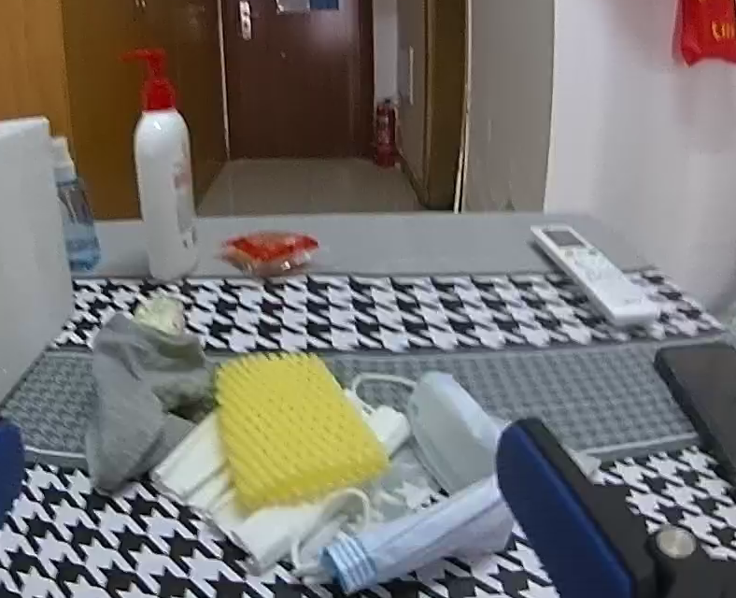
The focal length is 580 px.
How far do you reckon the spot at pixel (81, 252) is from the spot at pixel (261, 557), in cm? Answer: ~38.7 centimetres.
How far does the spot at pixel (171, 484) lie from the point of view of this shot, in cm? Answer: ~26.4 centimetres.
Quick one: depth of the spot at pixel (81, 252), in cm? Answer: ~49.6 centimetres.
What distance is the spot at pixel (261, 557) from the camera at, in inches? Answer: ~8.9 inches.
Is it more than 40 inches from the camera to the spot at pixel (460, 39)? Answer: Yes.
